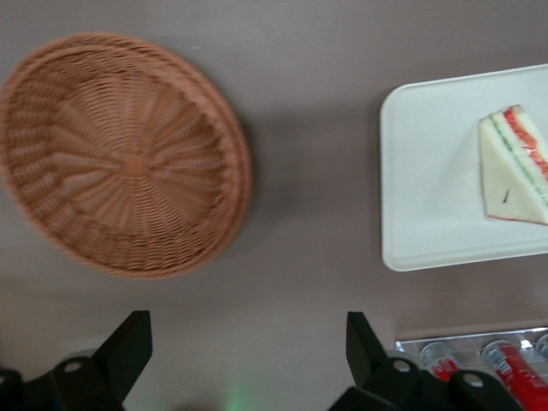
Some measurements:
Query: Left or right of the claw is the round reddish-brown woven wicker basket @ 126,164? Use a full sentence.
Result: To grasp the round reddish-brown woven wicker basket @ 126,164, the jaws have to slide left.
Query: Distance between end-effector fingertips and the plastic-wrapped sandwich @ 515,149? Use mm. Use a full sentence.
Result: The distance from the fingertips to the plastic-wrapped sandwich @ 515,149 is 398 millimetres.
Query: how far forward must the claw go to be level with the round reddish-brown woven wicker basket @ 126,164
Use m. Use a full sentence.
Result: The fingertips would come level with the round reddish-brown woven wicker basket @ 126,164 after a forward move of 0.272 metres.
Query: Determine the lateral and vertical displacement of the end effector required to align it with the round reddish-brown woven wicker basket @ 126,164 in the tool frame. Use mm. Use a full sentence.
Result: Aligning the claw with the round reddish-brown woven wicker basket @ 126,164 in the tool frame takes 177 millimetres to the left and 66 millimetres up.
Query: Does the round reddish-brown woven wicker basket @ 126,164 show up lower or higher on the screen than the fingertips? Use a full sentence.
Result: In the picture, the round reddish-brown woven wicker basket @ 126,164 appears higher than the fingertips.
